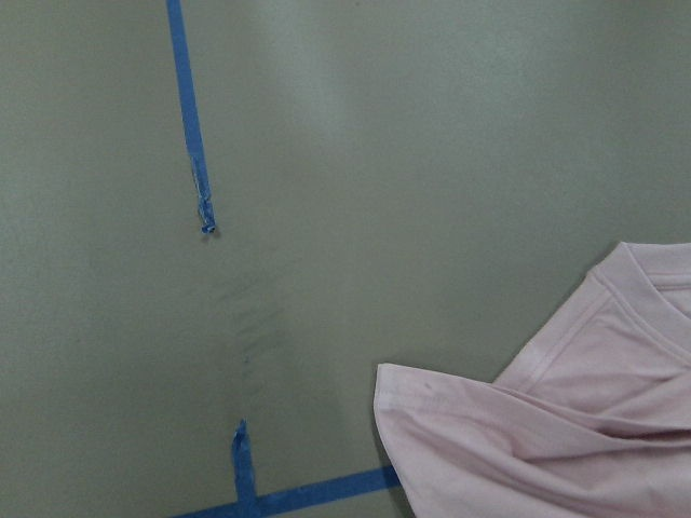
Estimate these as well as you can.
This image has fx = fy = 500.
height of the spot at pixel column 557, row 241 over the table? 0.000 meters
